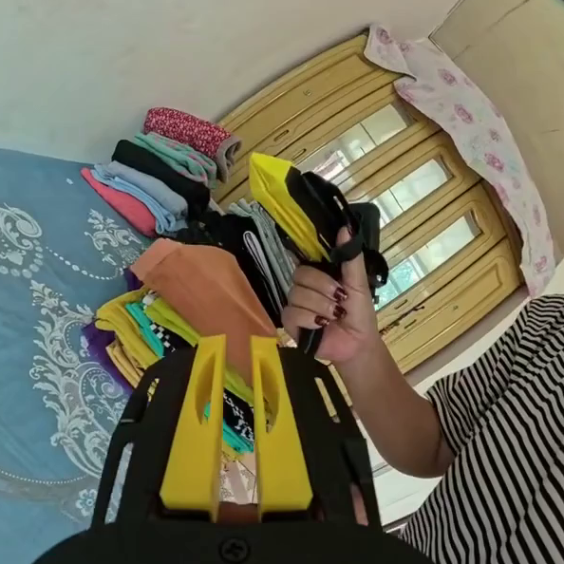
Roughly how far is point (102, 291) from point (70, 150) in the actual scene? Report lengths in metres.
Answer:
0.586
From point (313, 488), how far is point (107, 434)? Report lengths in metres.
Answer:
0.371
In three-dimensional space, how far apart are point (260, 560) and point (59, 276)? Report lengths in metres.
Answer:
0.551
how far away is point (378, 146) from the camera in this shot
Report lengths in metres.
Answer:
1.333
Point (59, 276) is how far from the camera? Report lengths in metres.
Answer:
0.392
